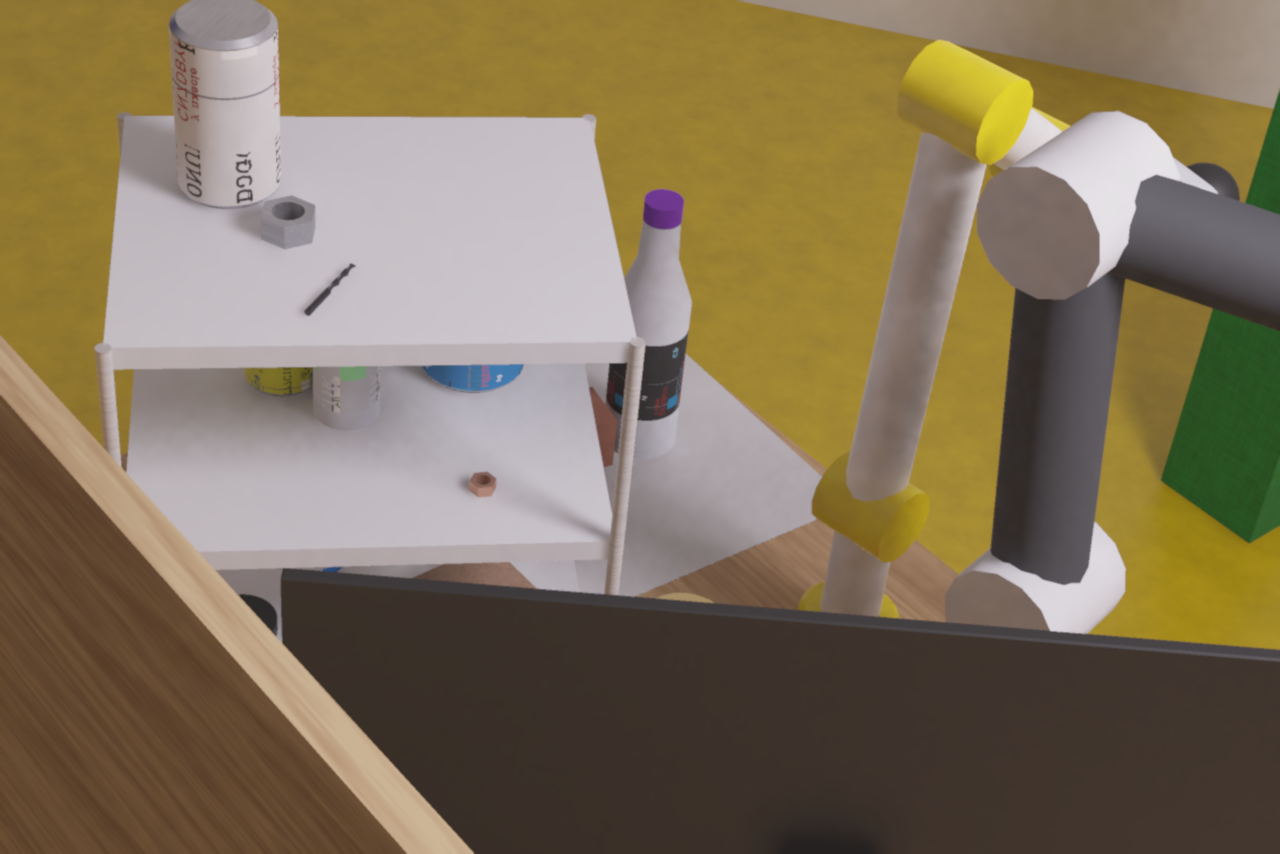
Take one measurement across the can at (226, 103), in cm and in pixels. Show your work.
Actual size ≈ 6.5 cm
Opposite edges: (173, 105), (278, 103)
Size in pixels = √((278 - 173)² + (105 - 103)²) = 105 px
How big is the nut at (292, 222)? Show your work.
Actual size ≈ 3.4 cm
Opposite edges: (261, 222), (315, 222)
Size in pixels = 315 - 261 = 54 px
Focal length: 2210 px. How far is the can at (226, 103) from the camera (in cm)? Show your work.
Depth = focal length · actual size / size in pixels = 2210 · 6.5 / 105 = 136.8 cm
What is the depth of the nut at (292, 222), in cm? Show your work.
Depth = focal length · actual size / size in pixels = 2210 · 3.4 / 54 = 139.1 cm
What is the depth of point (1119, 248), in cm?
124.9
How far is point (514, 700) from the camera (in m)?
1.05
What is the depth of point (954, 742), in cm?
106.1
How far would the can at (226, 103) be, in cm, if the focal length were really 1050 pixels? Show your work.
Depth = focal length · actual size / size in pixels = 1050 · 6.5 / 105 = 65.0 cm
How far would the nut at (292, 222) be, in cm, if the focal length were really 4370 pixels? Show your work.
Depth = focal length · actual size / size in pixels = 4370 · 3.4 / 54 = 275.1 cm
